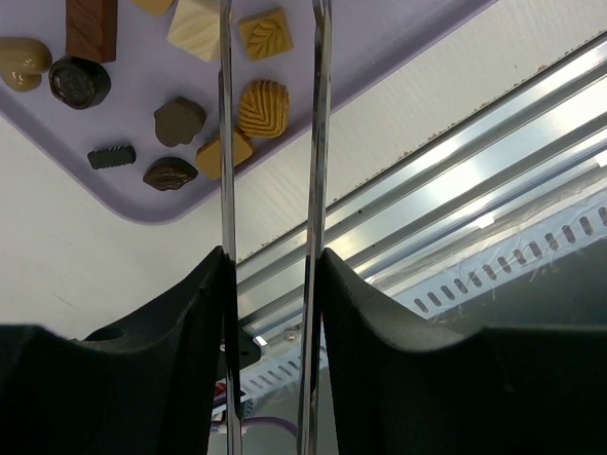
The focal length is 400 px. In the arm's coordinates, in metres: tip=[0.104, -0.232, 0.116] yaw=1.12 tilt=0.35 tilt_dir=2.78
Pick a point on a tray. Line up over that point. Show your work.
Tray: at (390, 17)
Where the gripper would land: (279, 150)
Offset right in the image ~ 0.055 m
Offset up in the image ~ 0.073 m
Image right, in the arm's axes = (cos(yaw), sin(yaw)) = (cos(1.12), sin(1.12)) = (0.436, 0.900)
Image up, in the arm's axes = (-sin(yaw), cos(yaw)) = (-0.900, 0.436)
Move = offset right * image right + offset up * image up = 0.055 * (0.436, 0.900) + 0.073 * (-0.900, 0.436) = (-0.042, 0.081) m
New position = tip + move = (0.104, -0.232) + (-0.042, 0.081) = (0.062, -0.151) m
Distance to move = sqrt((-0.042)**2 + 0.081**2) = 0.091 m
Already lined up (within 0.02 m)? 0.091 >= 0.02, so no
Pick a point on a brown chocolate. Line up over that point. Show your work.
Brown chocolate: at (169, 173)
Where the gripper would land: (279, 150)
Offset right in the image ~ -0.065 m
Offset up in the image ~ -0.013 m
Image right, in the arm's axes = (cos(yaw), sin(yaw)) = (cos(1.12), sin(1.12)) = (0.436, 0.900)
Image up, in the arm's axes = (-sin(yaw), cos(yaw)) = (-0.900, 0.436)
Move = offset right * image right + offset up * image up = -0.065 * (0.436, 0.900) + (-0.013) * (-0.900, 0.436) = (-0.017, -0.064) m
New position = tip + move = (0.104, -0.232) + (-0.017, -0.064) = (0.087, -0.296) m
Distance to move = sqrt((-0.017)**2 + (-0.064)**2) = 0.066 m
Already lined up (within 0.02 m)? 0.066 >= 0.02, so no
